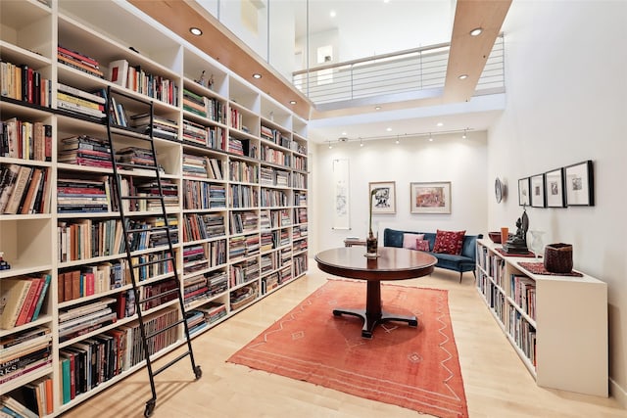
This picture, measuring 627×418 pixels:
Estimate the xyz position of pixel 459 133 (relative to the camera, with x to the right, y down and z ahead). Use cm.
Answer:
(300, -155, 590)

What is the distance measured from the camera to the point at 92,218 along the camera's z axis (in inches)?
82.2

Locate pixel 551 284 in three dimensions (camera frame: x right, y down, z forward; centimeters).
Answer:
(164, 52, 199)

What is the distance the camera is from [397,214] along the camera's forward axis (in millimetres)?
6348

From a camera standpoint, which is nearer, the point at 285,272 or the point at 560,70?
the point at 560,70

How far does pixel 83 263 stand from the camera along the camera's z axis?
6.28 ft

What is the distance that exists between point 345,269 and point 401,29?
588 centimetres

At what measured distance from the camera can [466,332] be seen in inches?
113

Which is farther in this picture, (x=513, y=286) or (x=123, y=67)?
(x=513, y=286)

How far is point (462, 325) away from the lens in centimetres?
303

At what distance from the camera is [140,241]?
2.29 metres

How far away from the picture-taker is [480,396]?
1908mm

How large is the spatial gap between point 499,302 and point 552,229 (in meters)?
0.92

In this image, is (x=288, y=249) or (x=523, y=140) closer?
(x=523, y=140)

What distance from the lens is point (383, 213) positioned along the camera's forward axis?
645 cm

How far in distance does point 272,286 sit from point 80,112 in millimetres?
3018

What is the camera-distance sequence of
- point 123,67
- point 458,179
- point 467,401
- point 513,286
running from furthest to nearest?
point 458,179 > point 513,286 > point 123,67 > point 467,401

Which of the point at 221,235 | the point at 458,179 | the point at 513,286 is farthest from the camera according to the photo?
the point at 458,179

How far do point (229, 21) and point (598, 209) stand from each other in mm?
4093

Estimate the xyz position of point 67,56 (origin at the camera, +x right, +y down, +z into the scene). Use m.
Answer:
(-1.61, -1.00, 1.88)

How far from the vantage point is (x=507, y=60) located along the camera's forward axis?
4.08 metres

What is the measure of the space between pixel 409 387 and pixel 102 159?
8.90ft

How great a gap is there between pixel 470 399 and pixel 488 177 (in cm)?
486
